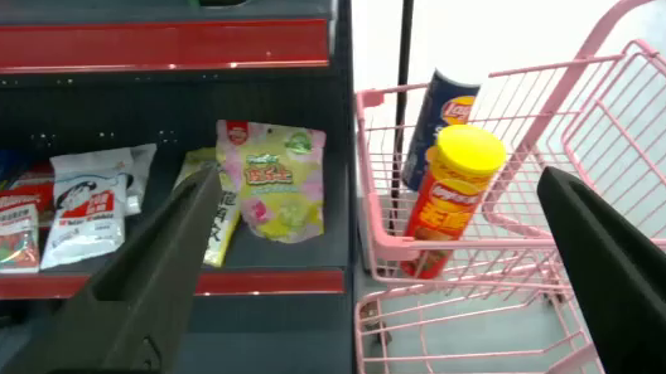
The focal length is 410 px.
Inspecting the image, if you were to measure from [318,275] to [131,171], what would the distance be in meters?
0.41

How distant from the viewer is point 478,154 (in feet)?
1.31

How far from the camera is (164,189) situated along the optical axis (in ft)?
2.62

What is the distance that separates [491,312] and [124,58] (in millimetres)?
1076

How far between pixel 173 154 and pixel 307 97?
314 mm

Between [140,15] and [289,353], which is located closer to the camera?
[140,15]

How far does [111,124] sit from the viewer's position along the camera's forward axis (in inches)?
32.40

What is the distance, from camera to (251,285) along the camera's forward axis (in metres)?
0.68

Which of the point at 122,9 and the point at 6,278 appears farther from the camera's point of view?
the point at 6,278

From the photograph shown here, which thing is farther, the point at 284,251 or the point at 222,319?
the point at 222,319

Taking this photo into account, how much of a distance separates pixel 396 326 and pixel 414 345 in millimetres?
69

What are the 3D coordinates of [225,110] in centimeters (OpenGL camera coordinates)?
(-20.5, 14.5, -79.6)

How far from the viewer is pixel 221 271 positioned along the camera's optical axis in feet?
2.21

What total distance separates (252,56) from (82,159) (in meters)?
0.57

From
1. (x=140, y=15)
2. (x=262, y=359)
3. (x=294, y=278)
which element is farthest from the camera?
(x=262, y=359)

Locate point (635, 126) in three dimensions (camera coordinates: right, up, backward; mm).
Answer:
(1232, 247, -1657)

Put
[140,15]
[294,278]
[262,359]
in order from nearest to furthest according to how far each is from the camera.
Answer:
[140,15] < [294,278] < [262,359]

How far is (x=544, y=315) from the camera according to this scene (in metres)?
1.14

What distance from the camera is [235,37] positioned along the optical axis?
372mm

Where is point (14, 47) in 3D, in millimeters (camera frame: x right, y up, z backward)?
(-286, 126, -383)

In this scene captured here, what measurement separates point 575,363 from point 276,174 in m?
0.54

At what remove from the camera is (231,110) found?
0.80 meters

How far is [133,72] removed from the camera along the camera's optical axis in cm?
38.8
